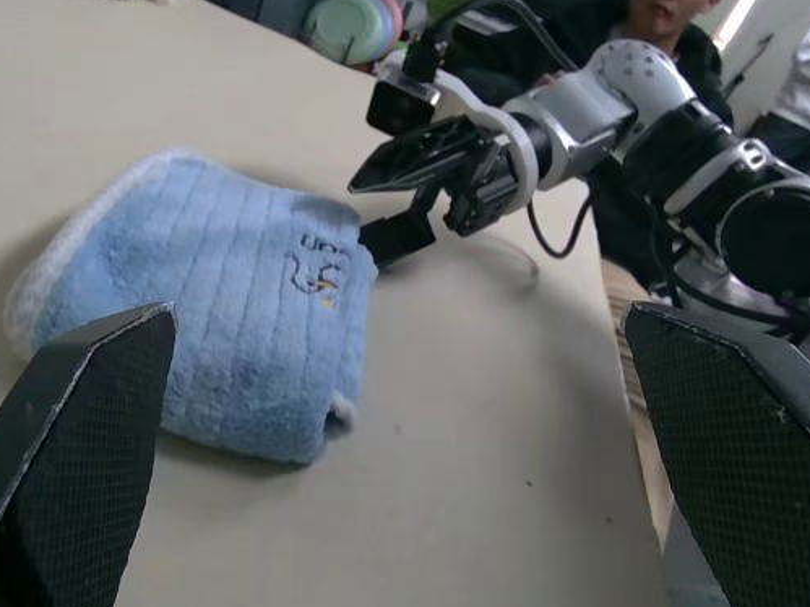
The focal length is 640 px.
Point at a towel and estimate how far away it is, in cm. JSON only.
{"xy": [263, 266], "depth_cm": 26.8}
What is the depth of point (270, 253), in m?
0.277
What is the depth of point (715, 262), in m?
0.377
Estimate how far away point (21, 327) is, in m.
0.202
